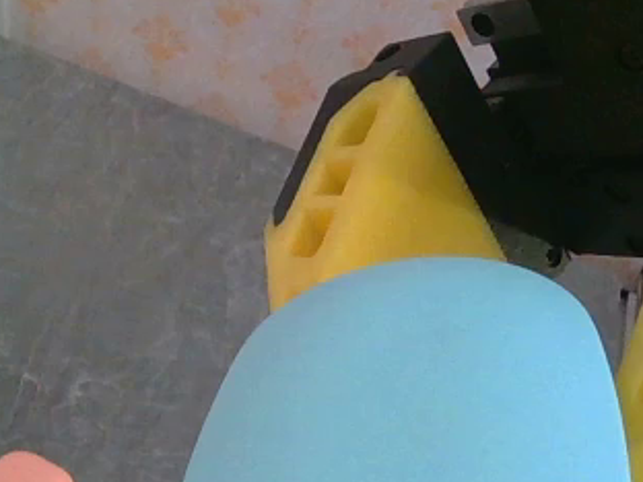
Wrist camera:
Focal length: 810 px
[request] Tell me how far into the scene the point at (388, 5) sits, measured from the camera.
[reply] Around 74 cm
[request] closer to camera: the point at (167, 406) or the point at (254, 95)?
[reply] The point at (167, 406)
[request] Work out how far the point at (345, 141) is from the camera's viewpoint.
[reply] Around 16 cm
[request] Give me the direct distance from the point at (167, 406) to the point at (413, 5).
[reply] Around 42 cm
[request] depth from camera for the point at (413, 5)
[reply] Around 73 cm
